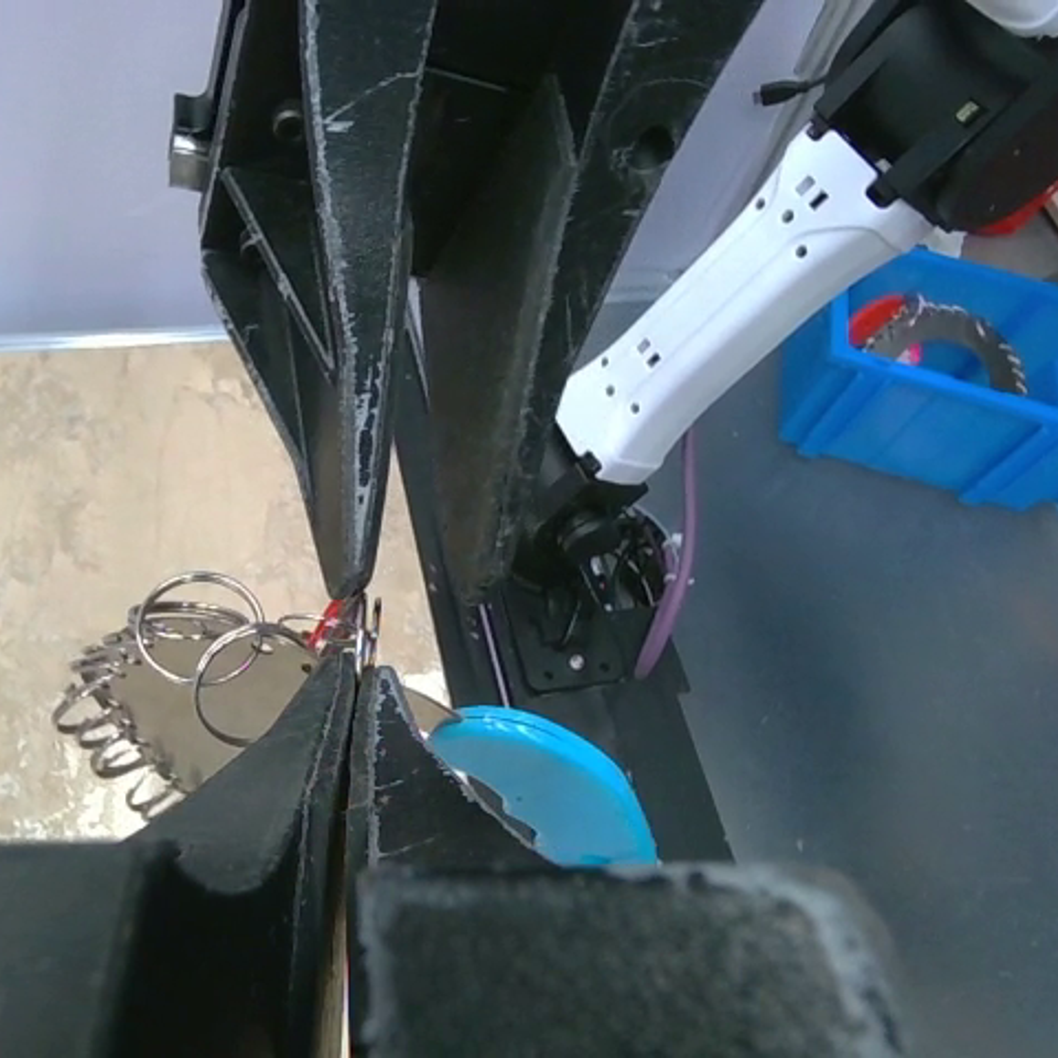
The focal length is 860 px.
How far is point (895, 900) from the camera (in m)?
0.526
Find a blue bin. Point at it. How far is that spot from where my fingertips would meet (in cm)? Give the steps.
Where the fingertips would meet: at (356, 678), depth ≈ 14.8 cm
Blue bin: at (926, 419), depth ≈ 64.1 cm
Forward = object depth - fingertip depth = 64.1 - 14.8 = 49.3 cm
Right of the fingertips ≈ 40.2 cm
Down from the fingertips ≈ -11.2 cm
Total distance = sqrt(forward^2 + right^2 + down^2) = sqrt(49.3^2 + 40.2^2 + (-11.2)^2) = 64.6 cm
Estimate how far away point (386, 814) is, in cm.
8.3
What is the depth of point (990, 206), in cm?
36.2
